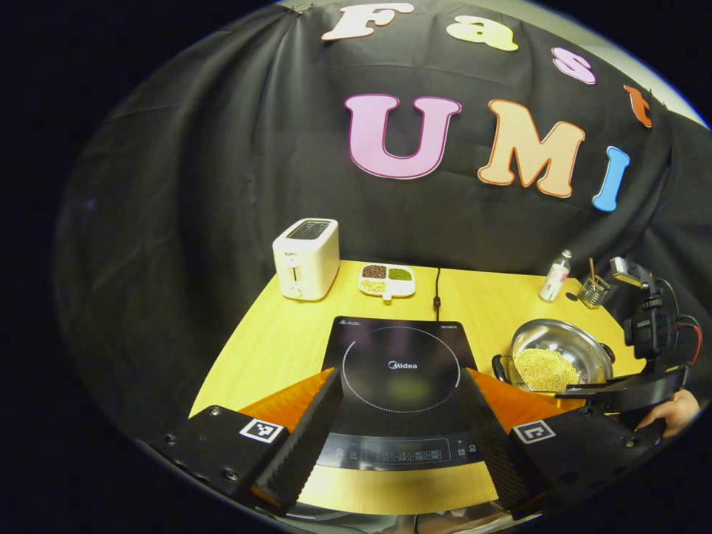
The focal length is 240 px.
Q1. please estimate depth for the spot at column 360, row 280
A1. Looks like 64.6 cm.

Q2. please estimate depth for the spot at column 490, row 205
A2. Looks like 56.8 cm.

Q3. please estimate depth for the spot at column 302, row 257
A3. Looks like 51.7 cm.

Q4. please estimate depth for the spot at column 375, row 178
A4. Looks like 61.3 cm.

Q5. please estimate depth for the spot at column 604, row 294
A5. Looks like 43.3 cm.

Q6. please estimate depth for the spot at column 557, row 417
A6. Looks like 5.1 cm.

